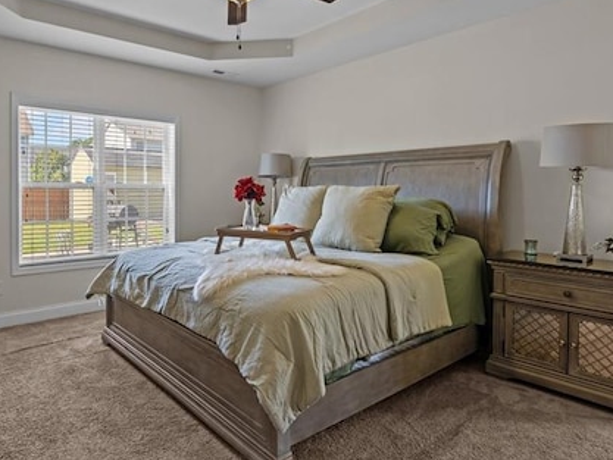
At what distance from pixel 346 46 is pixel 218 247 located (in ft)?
7.61

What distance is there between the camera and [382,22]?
347cm

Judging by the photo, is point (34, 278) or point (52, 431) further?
point (34, 278)

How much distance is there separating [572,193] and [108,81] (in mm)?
4057

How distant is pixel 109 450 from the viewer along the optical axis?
6.63 feet

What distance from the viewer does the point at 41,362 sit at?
114 inches

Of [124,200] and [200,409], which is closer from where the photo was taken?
[200,409]

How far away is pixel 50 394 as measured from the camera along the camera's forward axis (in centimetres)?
248

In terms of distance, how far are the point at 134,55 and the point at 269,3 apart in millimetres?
1523

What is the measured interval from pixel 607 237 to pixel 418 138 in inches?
62.7

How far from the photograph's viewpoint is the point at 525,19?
11.0 ft

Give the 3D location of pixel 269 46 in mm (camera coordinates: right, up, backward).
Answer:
(-379, 1848, -4200)

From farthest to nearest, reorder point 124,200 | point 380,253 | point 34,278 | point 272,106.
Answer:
point 272,106 → point 124,200 → point 34,278 → point 380,253

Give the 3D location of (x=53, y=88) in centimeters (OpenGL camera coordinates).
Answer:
(-239, 133, -373)

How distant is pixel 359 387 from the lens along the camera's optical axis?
7.58ft

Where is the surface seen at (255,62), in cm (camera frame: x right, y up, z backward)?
(-55, 175, -435)

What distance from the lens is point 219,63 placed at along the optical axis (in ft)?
14.2

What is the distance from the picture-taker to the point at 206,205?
5.07 meters

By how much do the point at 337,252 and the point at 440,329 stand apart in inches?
32.7

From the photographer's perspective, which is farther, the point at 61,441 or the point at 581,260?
the point at 581,260

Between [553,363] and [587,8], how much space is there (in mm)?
2346

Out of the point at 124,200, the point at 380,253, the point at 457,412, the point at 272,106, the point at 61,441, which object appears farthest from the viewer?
the point at 272,106

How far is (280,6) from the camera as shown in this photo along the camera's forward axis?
3399mm
